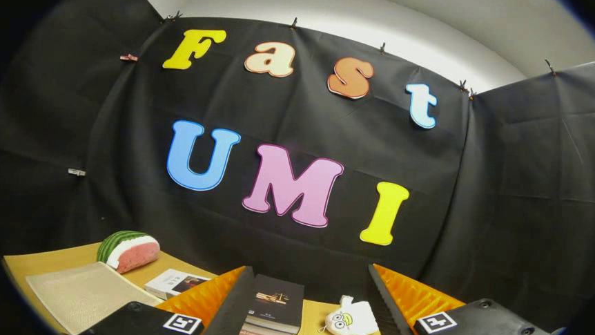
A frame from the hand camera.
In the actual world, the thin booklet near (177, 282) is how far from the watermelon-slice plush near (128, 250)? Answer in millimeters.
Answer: 199 millimeters
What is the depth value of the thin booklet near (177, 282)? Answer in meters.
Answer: 0.537 meters
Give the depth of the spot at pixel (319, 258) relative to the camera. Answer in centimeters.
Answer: 88.5 centimeters
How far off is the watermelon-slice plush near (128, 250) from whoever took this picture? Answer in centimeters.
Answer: 52.7 centimeters
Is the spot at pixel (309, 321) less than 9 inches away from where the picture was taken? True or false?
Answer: false
